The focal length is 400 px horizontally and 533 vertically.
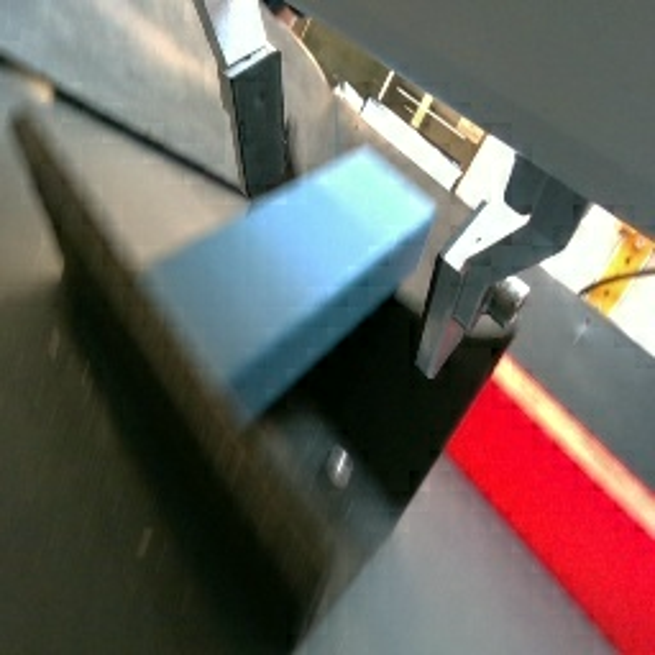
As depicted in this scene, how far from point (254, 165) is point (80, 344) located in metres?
0.074

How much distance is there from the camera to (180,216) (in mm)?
256

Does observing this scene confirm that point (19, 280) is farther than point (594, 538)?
No

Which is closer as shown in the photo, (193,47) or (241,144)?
(241,144)

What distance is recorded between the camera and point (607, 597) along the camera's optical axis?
21.3 cm

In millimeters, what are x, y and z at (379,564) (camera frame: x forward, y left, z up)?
(137, -21, -61)

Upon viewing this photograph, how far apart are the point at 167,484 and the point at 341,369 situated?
0.267 ft

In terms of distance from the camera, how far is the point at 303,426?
15.3 cm

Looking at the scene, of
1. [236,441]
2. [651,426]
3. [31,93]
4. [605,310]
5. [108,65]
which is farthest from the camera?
[605,310]

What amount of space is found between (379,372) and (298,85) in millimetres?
477

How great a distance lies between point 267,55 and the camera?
0.131 meters

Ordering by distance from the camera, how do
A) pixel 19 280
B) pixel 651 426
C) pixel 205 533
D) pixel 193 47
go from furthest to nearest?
pixel 651 426 → pixel 193 47 → pixel 19 280 → pixel 205 533

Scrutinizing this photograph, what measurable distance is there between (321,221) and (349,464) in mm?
63

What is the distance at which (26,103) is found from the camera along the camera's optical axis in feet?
0.736

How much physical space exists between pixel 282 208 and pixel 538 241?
76 millimetres

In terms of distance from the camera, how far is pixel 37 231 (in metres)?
0.144

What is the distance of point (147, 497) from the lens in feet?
0.313

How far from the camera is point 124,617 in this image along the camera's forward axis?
0.245 feet

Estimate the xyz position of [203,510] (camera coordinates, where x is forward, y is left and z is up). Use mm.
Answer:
(96, 28, -33)

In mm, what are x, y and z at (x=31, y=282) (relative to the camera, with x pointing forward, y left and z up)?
(124, 90, 11)

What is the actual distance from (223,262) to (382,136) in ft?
1.918

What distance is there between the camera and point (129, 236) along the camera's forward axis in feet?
0.622

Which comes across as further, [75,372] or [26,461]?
[75,372]
